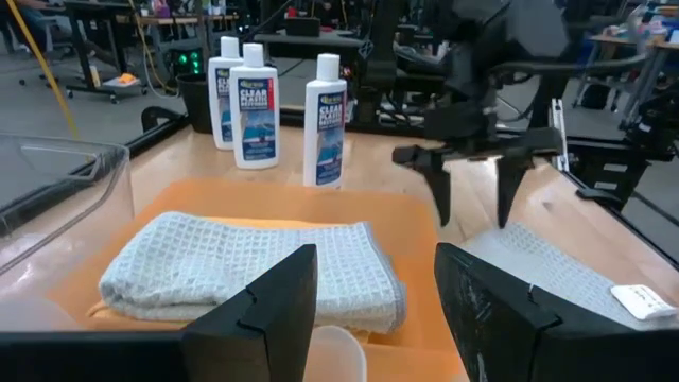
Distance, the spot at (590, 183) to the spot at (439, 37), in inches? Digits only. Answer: 22.3
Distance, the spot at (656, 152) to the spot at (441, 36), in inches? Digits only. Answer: 24.9
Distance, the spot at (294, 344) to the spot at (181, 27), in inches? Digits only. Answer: 213.3
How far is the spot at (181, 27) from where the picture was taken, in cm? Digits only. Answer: 452.2
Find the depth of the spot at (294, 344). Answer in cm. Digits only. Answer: 7.7
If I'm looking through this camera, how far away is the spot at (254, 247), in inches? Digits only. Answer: 10.5
